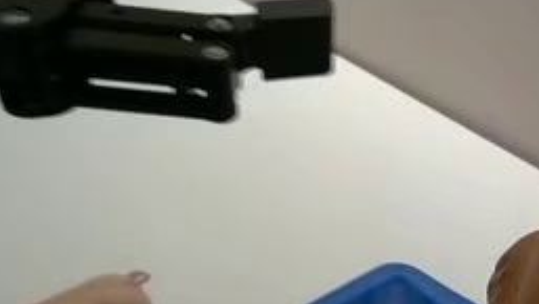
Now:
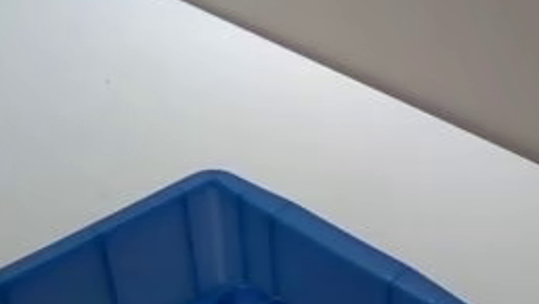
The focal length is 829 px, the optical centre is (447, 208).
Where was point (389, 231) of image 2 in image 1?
out of view
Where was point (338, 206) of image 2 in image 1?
hidden
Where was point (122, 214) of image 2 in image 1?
out of view
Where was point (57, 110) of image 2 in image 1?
[208, 161]
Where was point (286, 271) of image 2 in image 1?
out of view
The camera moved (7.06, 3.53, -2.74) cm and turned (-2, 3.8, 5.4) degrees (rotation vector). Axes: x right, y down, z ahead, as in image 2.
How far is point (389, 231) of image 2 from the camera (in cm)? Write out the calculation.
Match in image 1: out of view, so can't triangulate
Depth by eye ≈ 50.3 cm
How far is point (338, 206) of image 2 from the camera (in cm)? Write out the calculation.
Match in image 1: hidden, so can't triangulate
Depth by eye ≈ 51.9 cm
